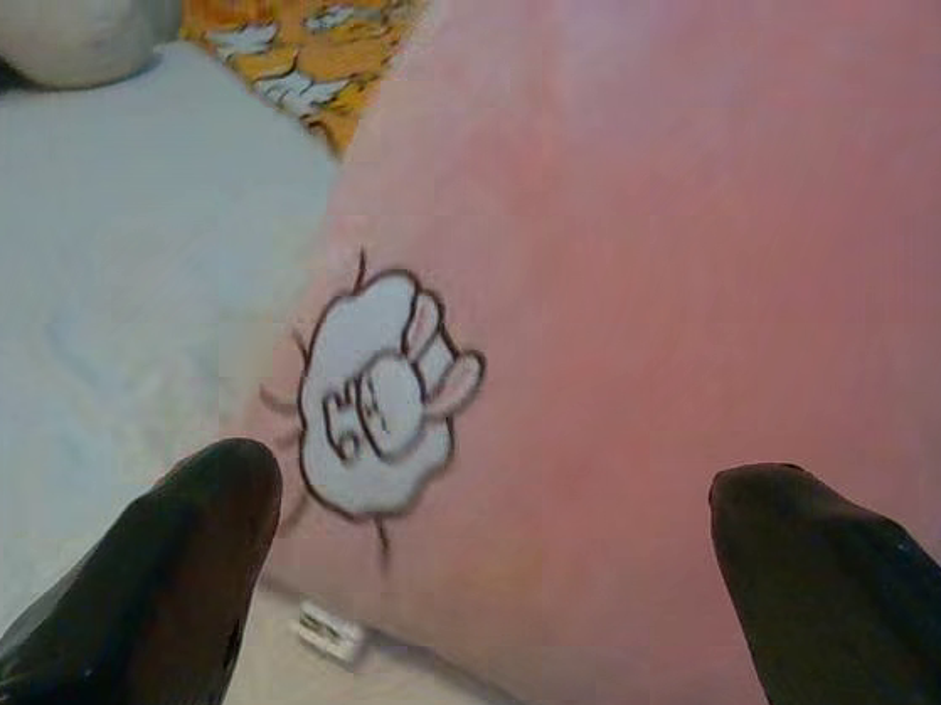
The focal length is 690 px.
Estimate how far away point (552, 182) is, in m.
0.23
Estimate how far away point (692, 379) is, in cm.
19.9
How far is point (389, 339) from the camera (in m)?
0.23
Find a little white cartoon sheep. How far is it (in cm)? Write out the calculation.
Position in the image: (376, 396)
Opposite edges: (336, 510), (425, 289)
Size in pixels = √((425 - 336)² + (510 - 289)²) = 238 px
Real size ≈ 8.1 cm
Distance = focal length × real size / size in pixels = 690 × 8.1 / 238 = 23.5 cm
